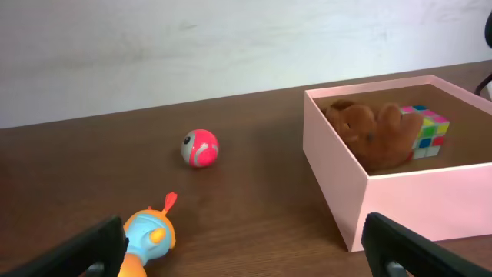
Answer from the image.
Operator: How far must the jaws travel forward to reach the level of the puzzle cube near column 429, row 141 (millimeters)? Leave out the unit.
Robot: 237
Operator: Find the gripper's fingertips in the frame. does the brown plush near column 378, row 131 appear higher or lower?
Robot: higher
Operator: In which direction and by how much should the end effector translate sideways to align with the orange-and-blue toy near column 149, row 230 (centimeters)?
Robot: left 9.7
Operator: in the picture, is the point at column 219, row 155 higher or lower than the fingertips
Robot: higher
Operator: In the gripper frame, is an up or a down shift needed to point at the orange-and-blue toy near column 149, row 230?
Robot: down
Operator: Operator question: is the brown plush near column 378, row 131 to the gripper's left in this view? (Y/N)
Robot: N
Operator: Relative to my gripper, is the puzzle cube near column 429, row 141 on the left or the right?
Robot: right
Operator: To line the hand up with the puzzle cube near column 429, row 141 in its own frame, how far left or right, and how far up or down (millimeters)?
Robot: right 253; down 81
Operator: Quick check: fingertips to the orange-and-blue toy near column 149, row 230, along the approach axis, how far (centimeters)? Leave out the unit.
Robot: 11.1
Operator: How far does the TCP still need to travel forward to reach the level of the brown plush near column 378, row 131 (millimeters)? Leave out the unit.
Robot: 223
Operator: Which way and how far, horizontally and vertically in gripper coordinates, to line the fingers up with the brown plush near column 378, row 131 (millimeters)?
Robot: right 170; down 61
